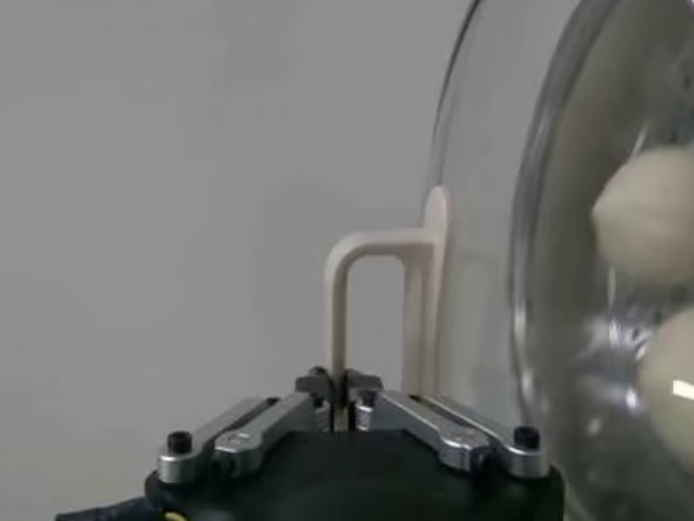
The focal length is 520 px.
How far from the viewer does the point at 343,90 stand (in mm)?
521

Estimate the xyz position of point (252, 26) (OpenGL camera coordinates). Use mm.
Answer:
(-94, 229, -505)

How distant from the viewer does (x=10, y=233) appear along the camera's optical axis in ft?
1.750

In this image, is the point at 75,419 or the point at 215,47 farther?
the point at 75,419

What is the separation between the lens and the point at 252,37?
1.664ft

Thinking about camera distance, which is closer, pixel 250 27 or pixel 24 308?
pixel 250 27

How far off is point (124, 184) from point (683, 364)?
49.4 cm

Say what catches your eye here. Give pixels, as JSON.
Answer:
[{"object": "handle", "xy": [338, 303]}, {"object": "lid", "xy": [541, 134]}]

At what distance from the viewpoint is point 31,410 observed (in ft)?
1.873

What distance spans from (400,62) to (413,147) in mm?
83

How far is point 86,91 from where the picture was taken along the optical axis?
1.678 ft

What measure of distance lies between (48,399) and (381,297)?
394 millimetres

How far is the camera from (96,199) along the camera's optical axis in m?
0.532

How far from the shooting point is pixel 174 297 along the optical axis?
555mm

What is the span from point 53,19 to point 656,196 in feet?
1.783

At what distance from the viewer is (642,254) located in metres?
0.295

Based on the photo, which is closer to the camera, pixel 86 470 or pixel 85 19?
pixel 85 19

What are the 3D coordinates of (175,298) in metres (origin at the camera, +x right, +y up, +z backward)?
(-0.186, -0.041, -0.555)
